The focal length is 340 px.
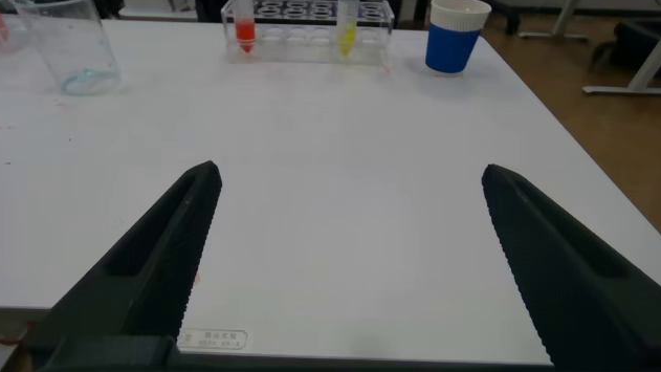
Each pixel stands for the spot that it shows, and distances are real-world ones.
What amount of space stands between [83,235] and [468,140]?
38.1 cm

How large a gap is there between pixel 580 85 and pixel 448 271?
8.093 feet

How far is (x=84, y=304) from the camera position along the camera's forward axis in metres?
0.074

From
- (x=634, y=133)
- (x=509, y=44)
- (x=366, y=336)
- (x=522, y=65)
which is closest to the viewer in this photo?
(x=366, y=336)

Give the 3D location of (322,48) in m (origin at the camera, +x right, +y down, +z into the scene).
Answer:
(-0.013, -0.206, 0.513)

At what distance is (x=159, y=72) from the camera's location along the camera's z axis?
480 mm

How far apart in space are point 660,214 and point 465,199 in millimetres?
1545

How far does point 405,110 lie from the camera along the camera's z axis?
1.397ft

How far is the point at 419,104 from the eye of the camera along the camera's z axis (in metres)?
0.440

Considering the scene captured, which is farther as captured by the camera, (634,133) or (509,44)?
(509,44)

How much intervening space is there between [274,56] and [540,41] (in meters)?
2.865

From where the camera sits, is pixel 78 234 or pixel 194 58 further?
pixel 194 58

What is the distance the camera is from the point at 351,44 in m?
0.500

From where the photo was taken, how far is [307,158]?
35.0cm

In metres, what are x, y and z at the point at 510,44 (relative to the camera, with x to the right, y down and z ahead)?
(1.362, -1.068, 2.576)

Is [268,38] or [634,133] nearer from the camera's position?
[268,38]

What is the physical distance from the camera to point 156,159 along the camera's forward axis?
339 millimetres

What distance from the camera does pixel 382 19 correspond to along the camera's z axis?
514 mm

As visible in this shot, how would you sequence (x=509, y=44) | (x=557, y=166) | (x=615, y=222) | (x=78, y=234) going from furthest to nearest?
(x=509, y=44) > (x=557, y=166) > (x=615, y=222) > (x=78, y=234)

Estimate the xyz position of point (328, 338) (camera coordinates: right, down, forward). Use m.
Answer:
(-0.001, 0.097, 0.215)

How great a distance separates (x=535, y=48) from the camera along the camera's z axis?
8.270 feet

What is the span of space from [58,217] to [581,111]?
2.318m

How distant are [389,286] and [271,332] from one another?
0.287 feet
